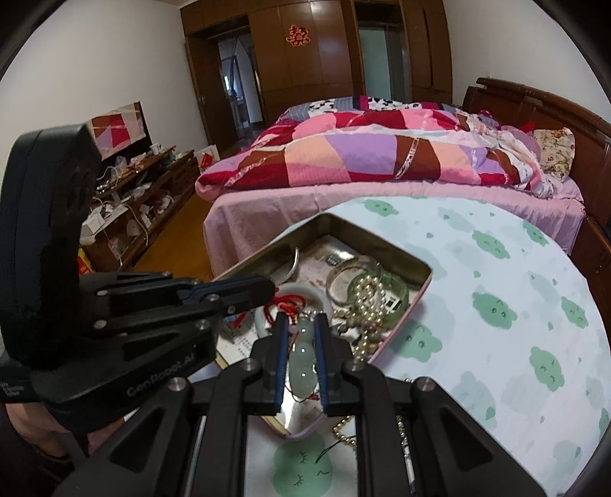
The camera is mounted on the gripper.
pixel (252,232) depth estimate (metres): 0.837
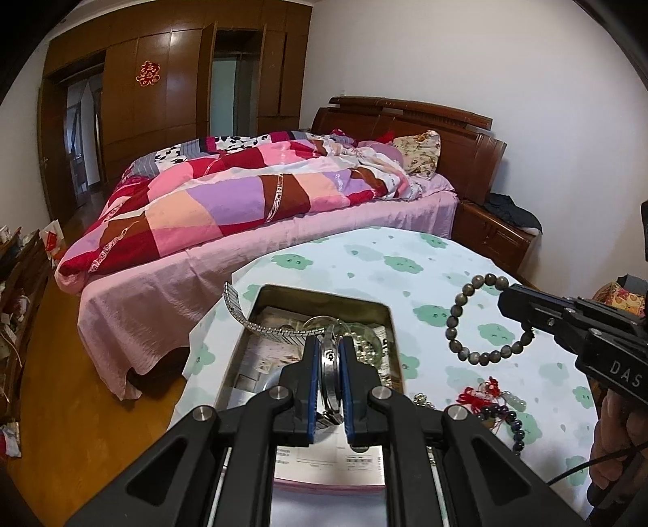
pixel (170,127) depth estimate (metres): 2.055
